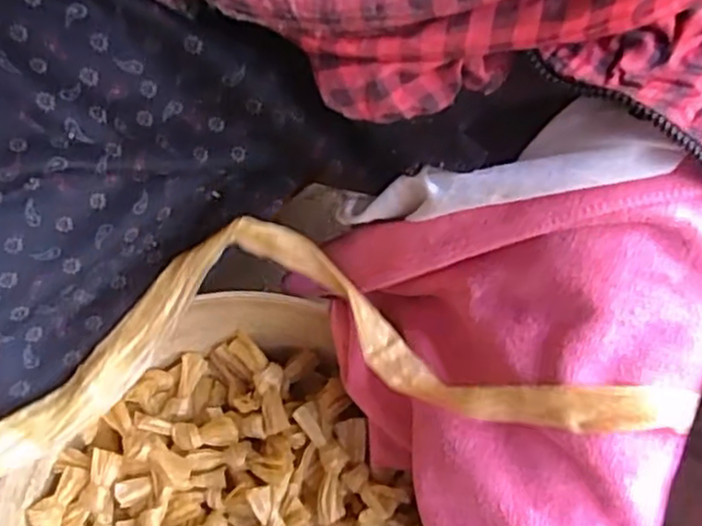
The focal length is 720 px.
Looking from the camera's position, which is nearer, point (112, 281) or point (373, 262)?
point (112, 281)

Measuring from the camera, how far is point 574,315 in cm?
34.8

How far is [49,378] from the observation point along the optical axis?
32.0cm

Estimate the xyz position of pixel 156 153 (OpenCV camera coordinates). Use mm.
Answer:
(-92, -49, 336)

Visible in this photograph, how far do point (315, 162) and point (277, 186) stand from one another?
0.030 metres

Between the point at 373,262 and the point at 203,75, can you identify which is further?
the point at 373,262

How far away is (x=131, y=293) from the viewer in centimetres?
34.6

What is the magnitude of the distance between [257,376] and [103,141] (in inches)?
7.83

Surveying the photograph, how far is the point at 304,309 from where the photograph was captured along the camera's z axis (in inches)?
17.51

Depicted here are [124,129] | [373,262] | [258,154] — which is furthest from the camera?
[373,262]

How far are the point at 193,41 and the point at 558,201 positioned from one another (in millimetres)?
178

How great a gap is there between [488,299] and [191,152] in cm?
16.4

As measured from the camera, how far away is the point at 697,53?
33.1cm

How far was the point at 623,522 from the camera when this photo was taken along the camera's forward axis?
33.9 cm

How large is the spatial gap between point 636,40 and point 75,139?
244 mm

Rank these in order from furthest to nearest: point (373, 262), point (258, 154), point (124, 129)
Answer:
point (373, 262) → point (258, 154) → point (124, 129)

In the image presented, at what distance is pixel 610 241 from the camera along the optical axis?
34.4 cm

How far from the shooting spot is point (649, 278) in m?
0.344

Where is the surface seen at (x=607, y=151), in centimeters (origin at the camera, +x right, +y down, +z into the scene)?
(10.8, -4.5, 32.7)

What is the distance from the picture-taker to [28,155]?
30.5 cm

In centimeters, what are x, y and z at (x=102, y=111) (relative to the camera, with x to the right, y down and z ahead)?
(-11.1, -6.5, 32.3)

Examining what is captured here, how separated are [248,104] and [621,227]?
0.180m
